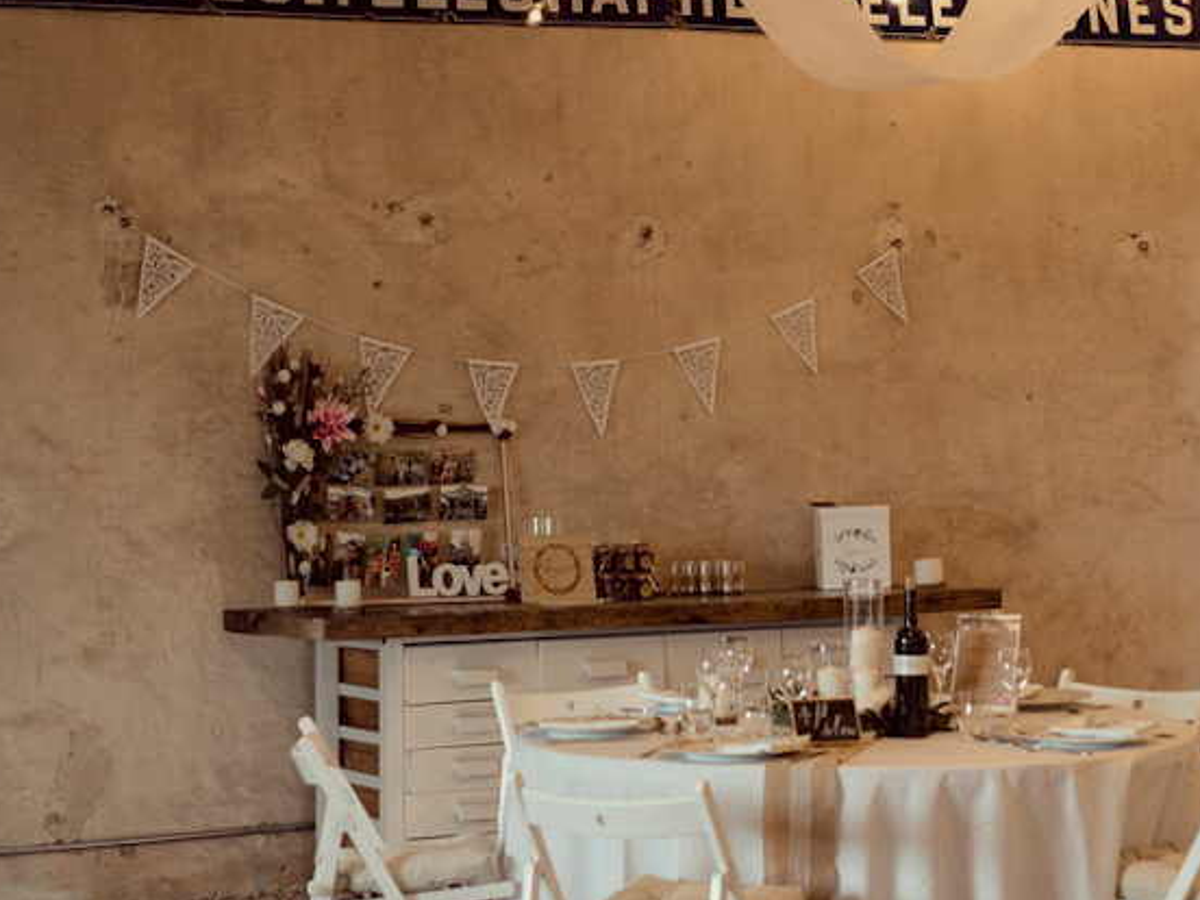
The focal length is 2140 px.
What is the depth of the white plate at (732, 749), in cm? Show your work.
Opposite edges: (654, 751), (809, 750)
Physical size ≈ 32.4 cm
Size in pixels = √((809 - 654)² + (751 - 750)²) = 155 px
Distance from the camera = focal length × physical size / size in pixels = 2140 × 32.4 / 155 = 447.3 cm
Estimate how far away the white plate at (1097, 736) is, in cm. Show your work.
Opposite edges: (1048, 737), (1139, 737)
Physical size ≈ 19.4 cm
Size in pixels = 1139 - 1048 = 91 px
Distance from the camera = focal length × physical size / size in pixels = 2140 × 19.4 / 91 = 456.2 cm
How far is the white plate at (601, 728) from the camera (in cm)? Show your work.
Opposite edges: (522, 732), (663, 723)
Physical size ≈ 32.2 cm
Size in pixels = √((663 - 522)² + (732 - 723)²) = 141 px
Distance from the camera = focal length × physical size / size in pixels = 2140 × 32.2 / 141 = 488.7 cm
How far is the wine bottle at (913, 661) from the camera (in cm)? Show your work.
Opposite edges: (911, 585), (910, 738)
Physical size ≈ 34.0 cm
Size in pixels = √((911 - 910)² + (738 - 585)²) = 153 px
Distance from the camera = focal length × physical size / size in pixels = 2140 × 34.0 / 153 = 475.6 cm
